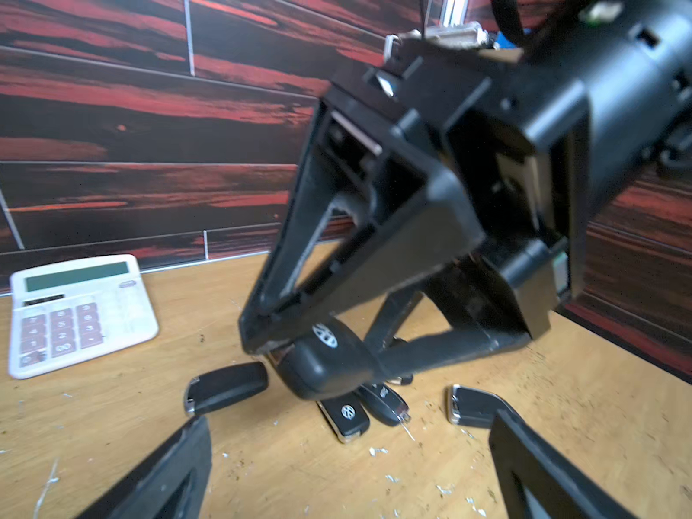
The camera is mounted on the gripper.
In this image, the depth of the surface at (441,413) is roughly 307 millimeters.
In this image, the depth of the surface at (222,469) is roughly 233 millimeters.
In this image, the depth of the surface at (8,120) is roughly 341 millimeters.
